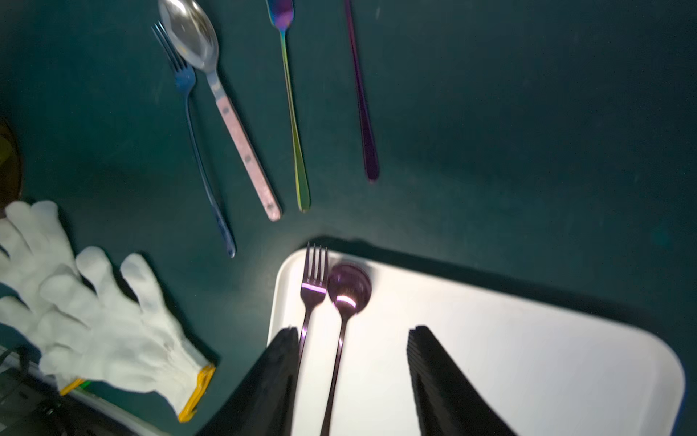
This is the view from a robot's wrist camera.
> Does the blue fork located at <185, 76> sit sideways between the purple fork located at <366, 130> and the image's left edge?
yes
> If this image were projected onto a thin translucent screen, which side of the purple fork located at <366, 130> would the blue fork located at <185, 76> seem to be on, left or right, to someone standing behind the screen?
right
